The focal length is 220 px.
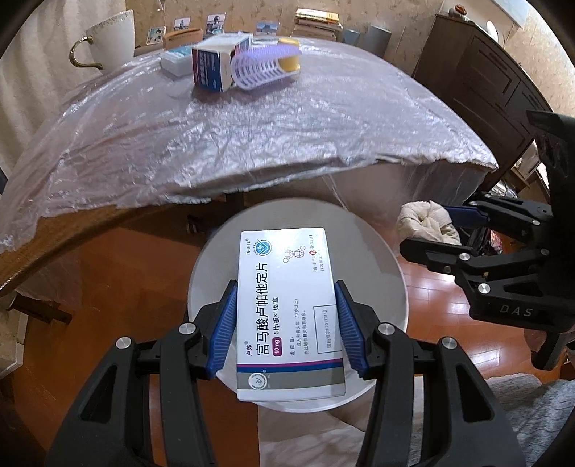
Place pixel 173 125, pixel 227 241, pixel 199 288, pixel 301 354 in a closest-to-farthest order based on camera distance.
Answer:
pixel 301 354, pixel 173 125, pixel 199 288, pixel 227 241

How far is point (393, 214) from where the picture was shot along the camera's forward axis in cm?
57.3

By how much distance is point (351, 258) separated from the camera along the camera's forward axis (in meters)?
0.319

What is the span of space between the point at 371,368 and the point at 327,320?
0.129 feet

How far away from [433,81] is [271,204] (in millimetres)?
1217

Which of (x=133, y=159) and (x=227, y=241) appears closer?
(x=133, y=159)

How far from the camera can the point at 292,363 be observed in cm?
8.8

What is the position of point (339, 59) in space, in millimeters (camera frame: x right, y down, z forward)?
(90, -299, 289)

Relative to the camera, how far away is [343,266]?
32.5 centimetres

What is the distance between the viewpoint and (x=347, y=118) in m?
0.171

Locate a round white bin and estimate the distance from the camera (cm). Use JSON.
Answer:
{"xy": [396, 280], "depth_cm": 27.9}

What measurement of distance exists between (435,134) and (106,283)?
127.4 cm

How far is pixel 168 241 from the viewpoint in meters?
0.961

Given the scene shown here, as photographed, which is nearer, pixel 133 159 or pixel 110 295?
pixel 133 159

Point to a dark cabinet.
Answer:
[487,81]

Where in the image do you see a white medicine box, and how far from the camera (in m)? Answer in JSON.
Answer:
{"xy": [288, 305], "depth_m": 0.104}

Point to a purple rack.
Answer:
(266, 68)

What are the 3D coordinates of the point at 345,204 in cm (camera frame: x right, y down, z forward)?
(18.9, -9.5, 70.6)

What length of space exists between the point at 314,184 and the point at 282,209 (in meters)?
0.468

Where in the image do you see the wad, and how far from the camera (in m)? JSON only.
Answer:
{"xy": [425, 222], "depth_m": 0.141}

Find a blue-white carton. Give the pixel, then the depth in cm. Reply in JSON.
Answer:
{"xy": [215, 66], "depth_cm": 14.6}

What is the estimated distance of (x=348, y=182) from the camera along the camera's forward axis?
2.292 ft

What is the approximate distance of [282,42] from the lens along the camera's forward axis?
177mm
